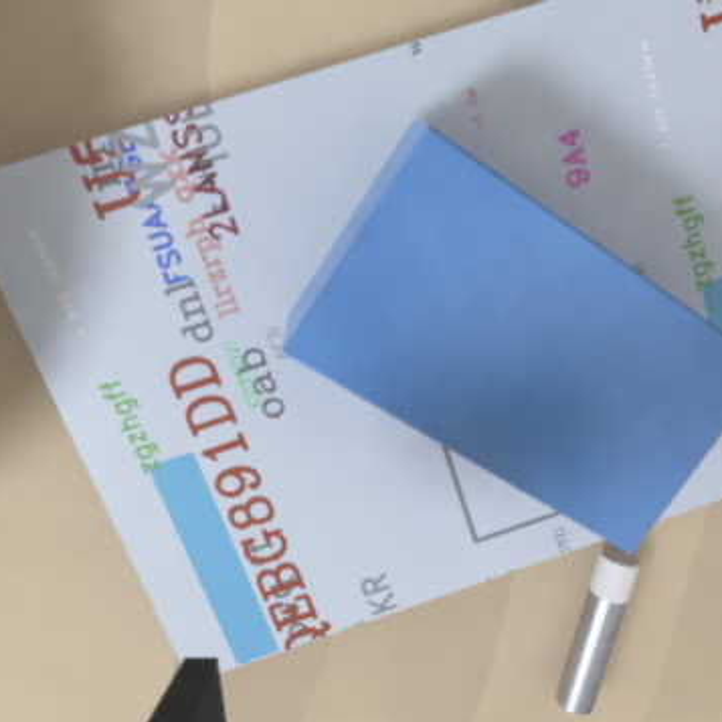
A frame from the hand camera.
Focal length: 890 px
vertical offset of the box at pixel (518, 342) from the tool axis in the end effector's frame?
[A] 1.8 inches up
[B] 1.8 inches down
A
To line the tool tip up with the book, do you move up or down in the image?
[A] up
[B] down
A
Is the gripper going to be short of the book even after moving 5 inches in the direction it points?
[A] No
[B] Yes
A
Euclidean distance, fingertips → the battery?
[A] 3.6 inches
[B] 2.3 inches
A
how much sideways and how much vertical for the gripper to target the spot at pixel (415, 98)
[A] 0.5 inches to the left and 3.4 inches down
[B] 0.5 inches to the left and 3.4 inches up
B
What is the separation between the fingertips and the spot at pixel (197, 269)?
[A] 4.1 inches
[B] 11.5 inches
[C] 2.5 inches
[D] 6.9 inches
A
